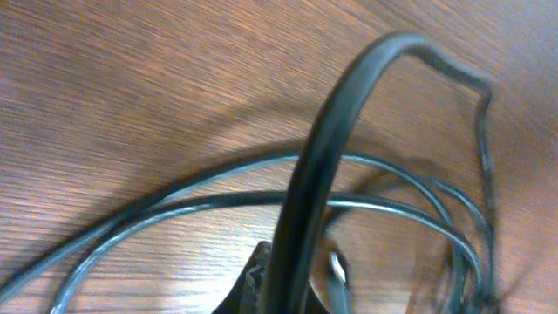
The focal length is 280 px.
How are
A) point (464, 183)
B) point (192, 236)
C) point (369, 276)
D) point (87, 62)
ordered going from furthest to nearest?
point (464, 183) → point (369, 276) → point (192, 236) → point (87, 62)

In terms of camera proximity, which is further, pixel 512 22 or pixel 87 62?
pixel 512 22

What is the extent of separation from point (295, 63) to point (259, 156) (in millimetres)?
48

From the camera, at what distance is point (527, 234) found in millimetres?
247

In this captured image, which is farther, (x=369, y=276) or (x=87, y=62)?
(x=369, y=276)

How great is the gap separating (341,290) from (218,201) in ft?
0.301

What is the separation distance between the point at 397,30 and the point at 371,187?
0.298ft

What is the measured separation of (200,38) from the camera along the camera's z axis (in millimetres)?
117

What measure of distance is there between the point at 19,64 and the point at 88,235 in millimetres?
64

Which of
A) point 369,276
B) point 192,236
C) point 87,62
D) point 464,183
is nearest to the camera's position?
point 87,62

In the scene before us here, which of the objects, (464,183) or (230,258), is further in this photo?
(464,183)

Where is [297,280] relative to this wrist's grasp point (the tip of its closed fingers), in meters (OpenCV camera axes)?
(0.004, -0.010, -0.040)

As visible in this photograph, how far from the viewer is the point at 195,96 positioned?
11.9 centimetres

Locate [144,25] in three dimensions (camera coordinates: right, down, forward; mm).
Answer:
(-52, -51, 108)

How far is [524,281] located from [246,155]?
29.1cm

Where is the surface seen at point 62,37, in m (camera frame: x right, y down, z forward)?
(-0.076, -0.042, 0.098)

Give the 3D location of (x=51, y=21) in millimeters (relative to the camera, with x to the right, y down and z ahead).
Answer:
(-78, -47, 96)

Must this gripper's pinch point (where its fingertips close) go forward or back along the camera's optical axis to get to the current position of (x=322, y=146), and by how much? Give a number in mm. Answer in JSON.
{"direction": "back", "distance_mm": 37}

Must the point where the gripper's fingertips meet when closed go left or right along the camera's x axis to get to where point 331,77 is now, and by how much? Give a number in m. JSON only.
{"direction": "right", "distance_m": 0.028}

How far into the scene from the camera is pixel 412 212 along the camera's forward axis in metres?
0.174

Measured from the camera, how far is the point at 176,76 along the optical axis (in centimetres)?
11.5

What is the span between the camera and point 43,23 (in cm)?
9.6

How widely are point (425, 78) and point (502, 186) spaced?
4.83 inches

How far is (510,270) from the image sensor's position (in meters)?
0.242

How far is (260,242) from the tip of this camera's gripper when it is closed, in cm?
4.3

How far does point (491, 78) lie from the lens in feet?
0.654

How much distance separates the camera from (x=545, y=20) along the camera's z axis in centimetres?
21.8
